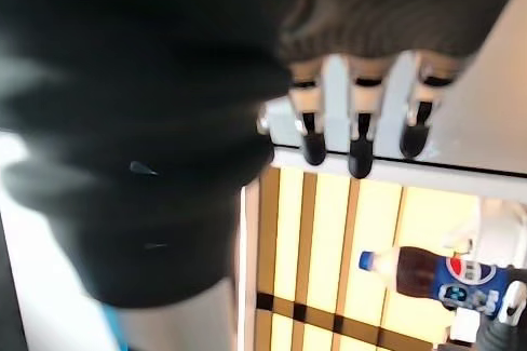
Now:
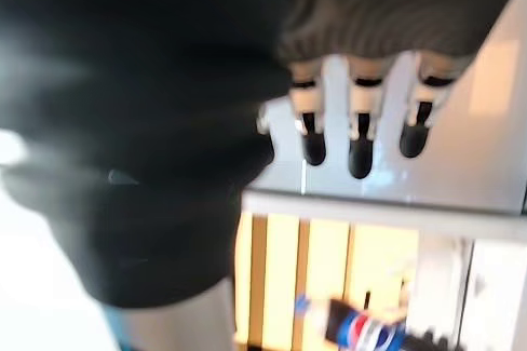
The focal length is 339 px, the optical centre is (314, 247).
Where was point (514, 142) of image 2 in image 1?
out of view
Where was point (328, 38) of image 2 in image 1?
on the gripper
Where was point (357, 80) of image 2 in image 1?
on the gripper
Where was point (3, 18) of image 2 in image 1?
on the gripper
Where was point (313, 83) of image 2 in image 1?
on the gripper
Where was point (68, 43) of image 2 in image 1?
on the gripper
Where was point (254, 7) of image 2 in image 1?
on the gripper
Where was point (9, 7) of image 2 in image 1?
on the gripper
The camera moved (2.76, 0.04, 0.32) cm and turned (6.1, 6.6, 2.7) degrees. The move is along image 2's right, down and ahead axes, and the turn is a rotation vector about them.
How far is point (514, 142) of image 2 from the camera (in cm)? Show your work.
In image 1: out of view, so can't triangulate
Depth: about 33.1 cm
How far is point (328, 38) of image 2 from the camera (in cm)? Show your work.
In image 1: it moves with the camera, so can't triangulate
Depth: about 6.9 cm
